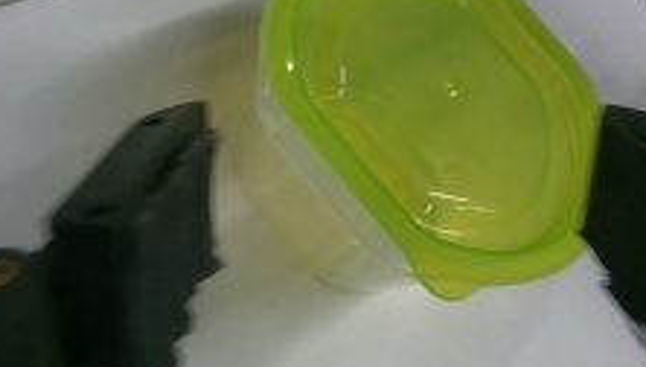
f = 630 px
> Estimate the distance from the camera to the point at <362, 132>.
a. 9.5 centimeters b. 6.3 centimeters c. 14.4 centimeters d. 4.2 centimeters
c.
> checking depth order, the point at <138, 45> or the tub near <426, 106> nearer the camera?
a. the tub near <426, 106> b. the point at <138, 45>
a.
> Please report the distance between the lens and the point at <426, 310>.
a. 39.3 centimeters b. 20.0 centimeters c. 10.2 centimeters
b.
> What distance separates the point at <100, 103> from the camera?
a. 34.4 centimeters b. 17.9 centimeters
b.
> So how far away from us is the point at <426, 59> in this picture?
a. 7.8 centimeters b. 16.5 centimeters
b.
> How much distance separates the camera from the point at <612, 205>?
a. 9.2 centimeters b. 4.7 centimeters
a.
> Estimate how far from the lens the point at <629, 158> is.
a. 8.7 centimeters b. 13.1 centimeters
a.
